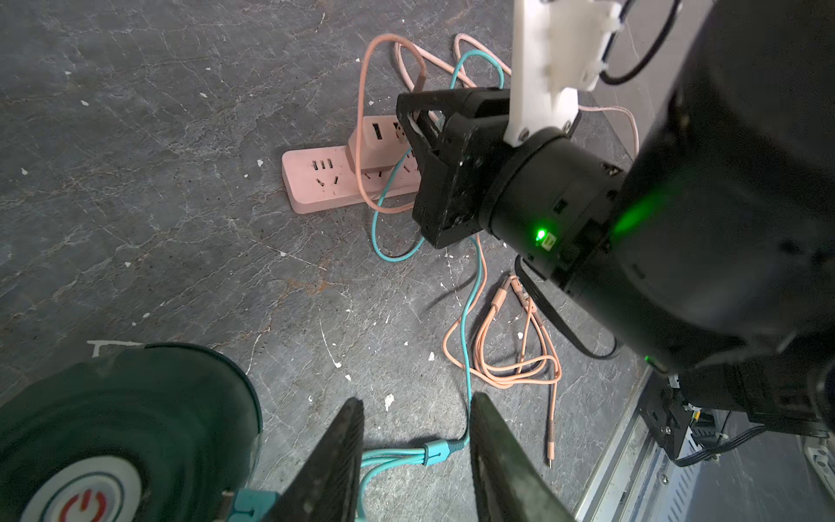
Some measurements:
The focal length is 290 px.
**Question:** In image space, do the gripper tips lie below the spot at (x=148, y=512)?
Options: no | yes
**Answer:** no

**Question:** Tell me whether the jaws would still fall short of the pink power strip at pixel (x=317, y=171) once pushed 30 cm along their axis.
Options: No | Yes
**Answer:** No

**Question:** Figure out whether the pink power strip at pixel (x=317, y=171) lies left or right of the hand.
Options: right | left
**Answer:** left

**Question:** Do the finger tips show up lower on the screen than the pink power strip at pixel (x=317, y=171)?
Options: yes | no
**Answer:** yes

